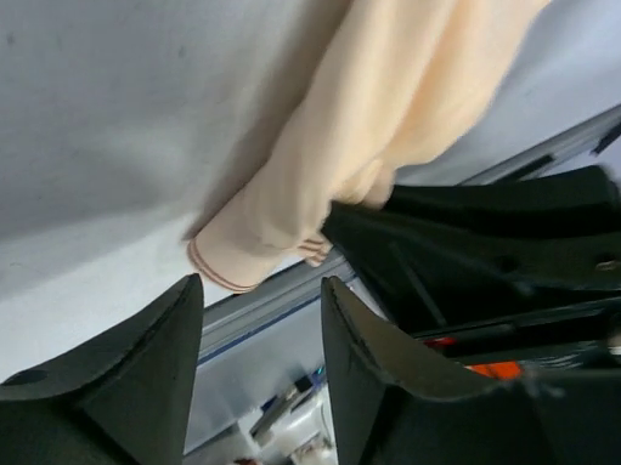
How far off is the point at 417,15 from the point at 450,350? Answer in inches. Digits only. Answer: 6.3
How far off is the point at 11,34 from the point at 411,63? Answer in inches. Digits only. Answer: 3.9
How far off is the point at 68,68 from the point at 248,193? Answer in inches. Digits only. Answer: 3.4
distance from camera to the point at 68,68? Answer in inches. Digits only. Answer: 3.7
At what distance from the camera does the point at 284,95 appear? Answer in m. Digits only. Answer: 0.147
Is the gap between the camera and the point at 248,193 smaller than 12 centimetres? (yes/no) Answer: No.
